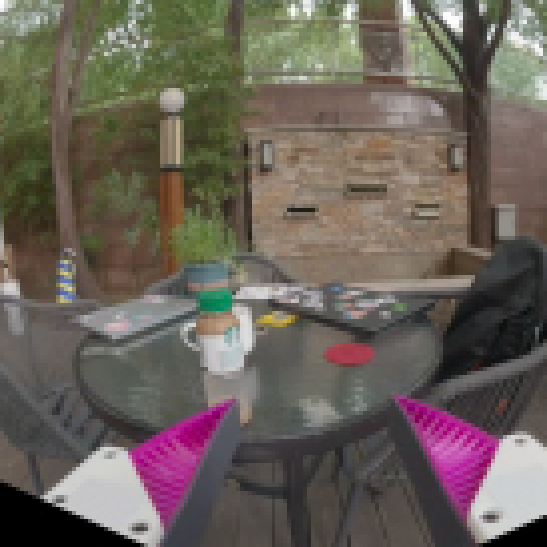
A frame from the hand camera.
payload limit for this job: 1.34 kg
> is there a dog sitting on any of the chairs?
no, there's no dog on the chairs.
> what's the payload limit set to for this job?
the payload limit is 1.34 kg.
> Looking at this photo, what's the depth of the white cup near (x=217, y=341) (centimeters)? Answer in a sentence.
The distance from the camera to the white cup near (x=217, y=341) comes out to 40 cm.
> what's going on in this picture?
a gripper with bright pink fingers is facing a round glass patio table with mugs, a potted plant and laptops on it, with chairs around it and a stone wall and trees behind.
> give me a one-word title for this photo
patio
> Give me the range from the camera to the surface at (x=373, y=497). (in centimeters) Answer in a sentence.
The distance from the camera to the surface at (x=373, y=497) is 102 cm.
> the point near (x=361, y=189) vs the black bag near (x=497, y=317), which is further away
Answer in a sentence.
Out of the point near (x=361, y=189) and the black bag near (x=497, y=317), the one further from the camera is the point near (x=361, y=189).
